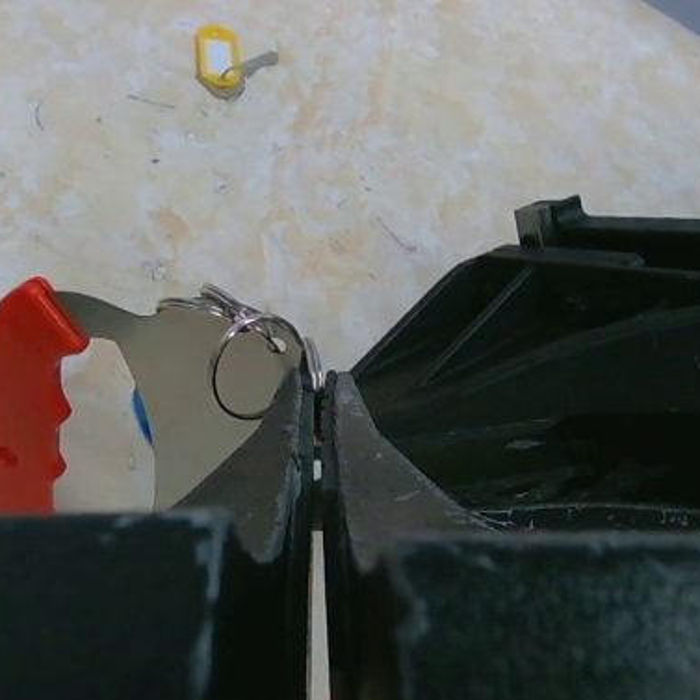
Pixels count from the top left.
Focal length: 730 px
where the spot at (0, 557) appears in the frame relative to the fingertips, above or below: below
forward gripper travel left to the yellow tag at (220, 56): 27.2 cm
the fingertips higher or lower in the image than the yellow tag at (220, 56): lower
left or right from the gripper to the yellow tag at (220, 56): left
